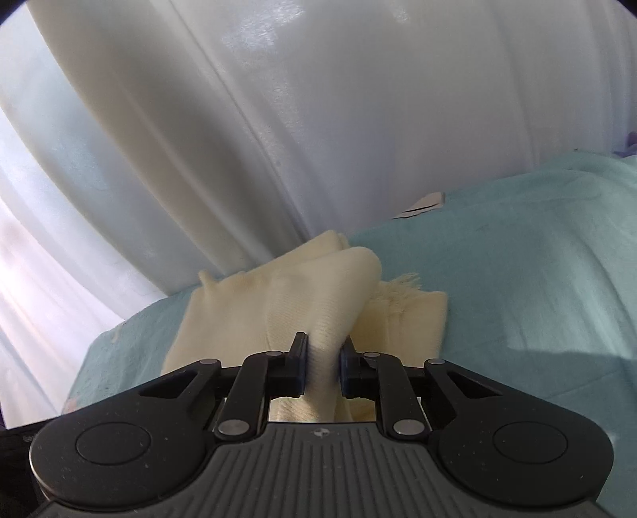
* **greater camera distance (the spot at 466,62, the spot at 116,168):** spot at 116,168
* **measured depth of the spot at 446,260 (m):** 0.224
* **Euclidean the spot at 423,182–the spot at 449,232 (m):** 0.149
